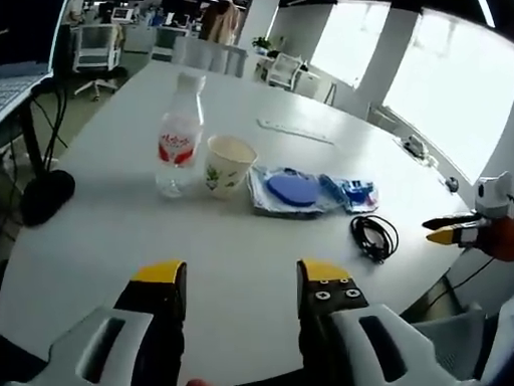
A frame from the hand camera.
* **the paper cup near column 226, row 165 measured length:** 9 centimetres.
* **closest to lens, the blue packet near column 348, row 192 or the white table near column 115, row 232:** The white table.
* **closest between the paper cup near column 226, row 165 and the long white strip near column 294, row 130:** The paper cup.
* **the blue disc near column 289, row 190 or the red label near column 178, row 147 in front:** The red label.
